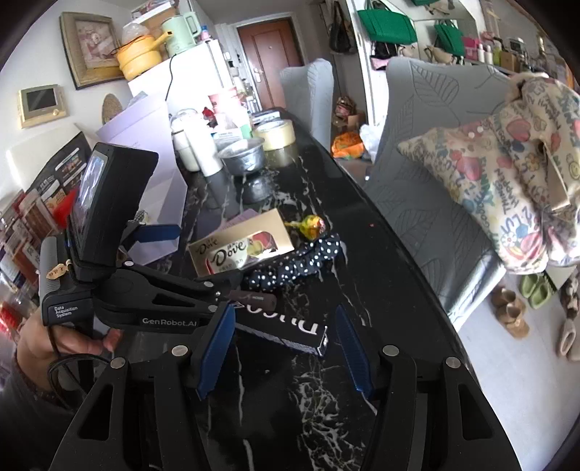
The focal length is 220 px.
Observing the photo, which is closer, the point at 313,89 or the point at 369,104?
the point at 313,89

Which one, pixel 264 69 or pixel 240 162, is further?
pixel 264 69

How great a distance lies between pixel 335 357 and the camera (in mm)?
158

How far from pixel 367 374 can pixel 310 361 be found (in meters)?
0.105

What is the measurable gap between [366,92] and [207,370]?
6.898 ft

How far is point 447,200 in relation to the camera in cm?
28.8

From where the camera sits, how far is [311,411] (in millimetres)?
131

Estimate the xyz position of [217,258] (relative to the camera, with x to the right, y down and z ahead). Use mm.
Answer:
(-66, 10, 209)

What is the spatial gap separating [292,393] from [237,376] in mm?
50

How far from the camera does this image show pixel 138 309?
103mm

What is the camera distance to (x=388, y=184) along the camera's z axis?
43.9 centimetres

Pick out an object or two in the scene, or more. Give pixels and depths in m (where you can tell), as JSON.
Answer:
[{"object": "yellow pot", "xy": [140, 59]}, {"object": "brown door", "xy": [270, 47]}, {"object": "green kettle", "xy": [180, 31]}, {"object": "white fridge", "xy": [188, 79], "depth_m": 0.769}, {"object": "long black box", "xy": [286, 332], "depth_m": 0.158}]

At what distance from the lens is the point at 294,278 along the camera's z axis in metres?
0.210

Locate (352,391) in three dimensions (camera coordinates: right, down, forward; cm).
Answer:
(5.0, 10.7, 13.5)

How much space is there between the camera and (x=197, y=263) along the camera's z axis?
20.8 centimetres

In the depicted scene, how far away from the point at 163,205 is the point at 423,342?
0.364 metres

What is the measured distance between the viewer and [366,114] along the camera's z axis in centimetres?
167.3

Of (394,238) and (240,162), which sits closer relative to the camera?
(394,238)
